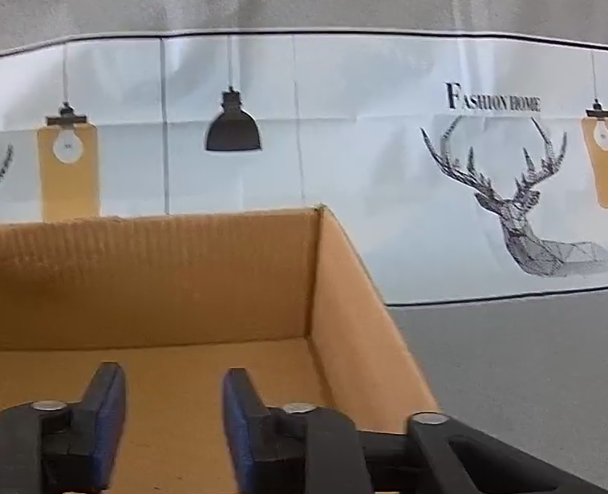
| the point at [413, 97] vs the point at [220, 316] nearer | The point at [220, 316] |
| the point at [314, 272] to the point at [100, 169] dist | 282 millimetres |
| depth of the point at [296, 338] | 423 millimetres |
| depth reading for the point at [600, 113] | 659 millimetres |
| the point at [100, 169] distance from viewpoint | 567 millimetres |
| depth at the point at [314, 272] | 400 millimetres |
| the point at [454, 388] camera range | 421 millimetres |
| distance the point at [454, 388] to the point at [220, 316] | 178 millimetres |
